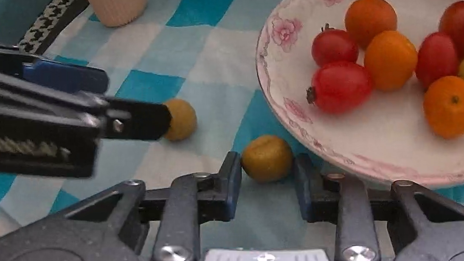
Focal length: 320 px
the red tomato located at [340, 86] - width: 0.031m
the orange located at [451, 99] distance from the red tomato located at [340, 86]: 0.060m
